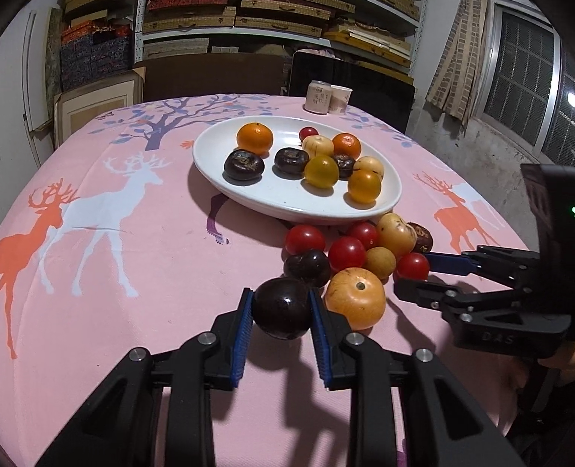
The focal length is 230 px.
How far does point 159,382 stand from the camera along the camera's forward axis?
5.8 centimetres

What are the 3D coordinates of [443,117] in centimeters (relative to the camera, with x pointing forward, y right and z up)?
(124.7, 114.7, 84.9)

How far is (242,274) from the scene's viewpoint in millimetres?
167

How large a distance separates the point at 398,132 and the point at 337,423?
0.67 metres

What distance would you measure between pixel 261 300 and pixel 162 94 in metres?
1.41

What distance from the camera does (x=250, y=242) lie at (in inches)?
7.56

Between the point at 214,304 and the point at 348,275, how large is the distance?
0.300 ft

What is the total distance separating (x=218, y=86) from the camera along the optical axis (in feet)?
3.62

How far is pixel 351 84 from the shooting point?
4.035ft

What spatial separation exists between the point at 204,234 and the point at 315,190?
0.13 metres

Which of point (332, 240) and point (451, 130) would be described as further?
point (451, 130)

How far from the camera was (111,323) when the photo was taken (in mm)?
111

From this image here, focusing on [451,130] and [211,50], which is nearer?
[211,50]

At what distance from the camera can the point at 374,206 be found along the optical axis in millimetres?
242

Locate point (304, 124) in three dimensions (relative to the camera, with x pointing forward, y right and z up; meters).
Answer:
(0.360, 0.029, 0.183)

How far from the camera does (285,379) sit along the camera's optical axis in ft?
0.38

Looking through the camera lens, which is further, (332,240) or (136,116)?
(136,116)

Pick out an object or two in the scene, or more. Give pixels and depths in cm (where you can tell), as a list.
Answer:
- dark plum (281, 308): 10.2 cm
- white plate (283, 205)
- pink tabletop (132, 262): 15.1 cm
